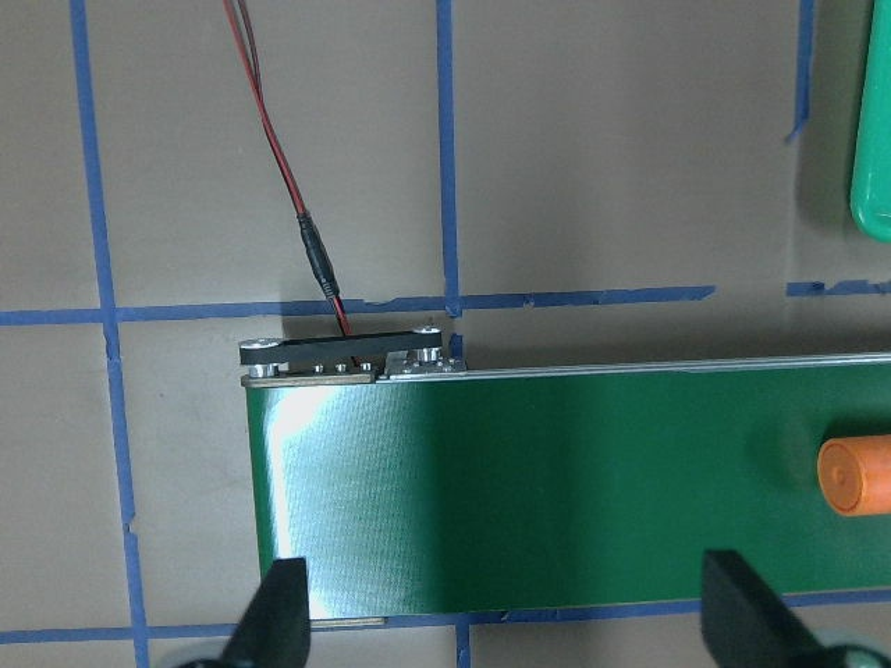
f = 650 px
Q: Compute the depth of the plain orange cylinder in camera coordinates. Measure in centimetres.
A: 38.1
Q: How far must I translate sideways so my jaws align with the plain orange cylinder (centimetres)? Count left as positive.
A: -22.4
